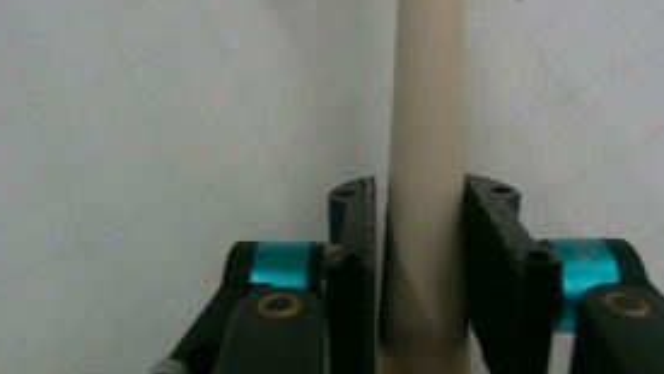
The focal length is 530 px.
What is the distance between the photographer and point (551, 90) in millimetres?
127

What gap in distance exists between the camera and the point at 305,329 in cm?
6.1

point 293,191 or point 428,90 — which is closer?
point 428,90

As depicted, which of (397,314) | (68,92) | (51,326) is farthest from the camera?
(68,92)

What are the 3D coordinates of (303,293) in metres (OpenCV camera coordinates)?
(-0.004, 0.014, 0.068)

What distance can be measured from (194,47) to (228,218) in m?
0.05

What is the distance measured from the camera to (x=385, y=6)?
0.14 metres

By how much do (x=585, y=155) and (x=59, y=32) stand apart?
13.6cm

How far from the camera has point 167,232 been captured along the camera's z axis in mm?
120

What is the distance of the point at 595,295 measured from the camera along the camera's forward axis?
0.07 m

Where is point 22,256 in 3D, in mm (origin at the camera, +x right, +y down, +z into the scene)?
(-68, 16, 120)

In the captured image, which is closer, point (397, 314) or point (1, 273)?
point (397, 314)

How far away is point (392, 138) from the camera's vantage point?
0.10 m

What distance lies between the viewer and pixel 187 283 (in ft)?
0.38

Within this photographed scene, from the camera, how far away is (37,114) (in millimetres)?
132

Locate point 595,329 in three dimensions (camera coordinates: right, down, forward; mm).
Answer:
(31, 17, 60)

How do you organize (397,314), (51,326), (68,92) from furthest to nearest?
1. (68,92)
2. (51,326)
3. (397,314)

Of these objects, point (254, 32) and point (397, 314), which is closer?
point (397, 314)

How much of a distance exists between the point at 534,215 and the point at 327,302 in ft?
0.22

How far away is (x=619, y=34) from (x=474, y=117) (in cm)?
4.6

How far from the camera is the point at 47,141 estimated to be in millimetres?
130

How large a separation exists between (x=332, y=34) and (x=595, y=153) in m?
0.07
